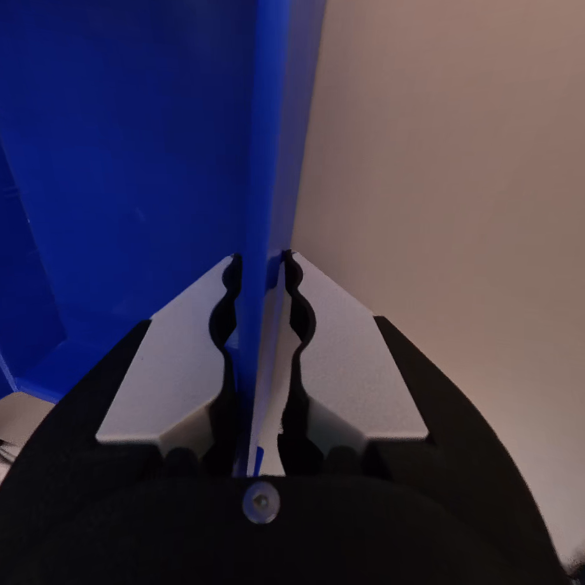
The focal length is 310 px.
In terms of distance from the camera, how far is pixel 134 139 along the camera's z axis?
15.3cm

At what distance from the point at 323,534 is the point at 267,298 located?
0.066 m

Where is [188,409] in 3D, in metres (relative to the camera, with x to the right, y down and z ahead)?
(-0.023, 0.025, 0.067)

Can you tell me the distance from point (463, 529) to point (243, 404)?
0.255 feet

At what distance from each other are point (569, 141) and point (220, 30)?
142 millimetres

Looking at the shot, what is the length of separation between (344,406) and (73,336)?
0.251 m

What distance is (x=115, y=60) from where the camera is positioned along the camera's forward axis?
0.450 ft

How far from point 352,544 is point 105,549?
36mm

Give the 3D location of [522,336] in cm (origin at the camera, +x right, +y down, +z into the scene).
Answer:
(11.3, 2.1, 16.9)

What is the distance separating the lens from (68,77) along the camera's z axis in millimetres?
144

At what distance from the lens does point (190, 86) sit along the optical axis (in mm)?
137

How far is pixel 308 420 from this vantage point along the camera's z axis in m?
0.073

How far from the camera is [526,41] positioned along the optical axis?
0.112 meters

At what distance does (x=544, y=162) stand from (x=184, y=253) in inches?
6.76

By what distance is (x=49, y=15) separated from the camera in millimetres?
132

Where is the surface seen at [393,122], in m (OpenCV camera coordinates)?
(0.041, -0.071, 0.132)

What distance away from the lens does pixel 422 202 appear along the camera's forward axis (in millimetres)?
146

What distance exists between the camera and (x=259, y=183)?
3.11 inches
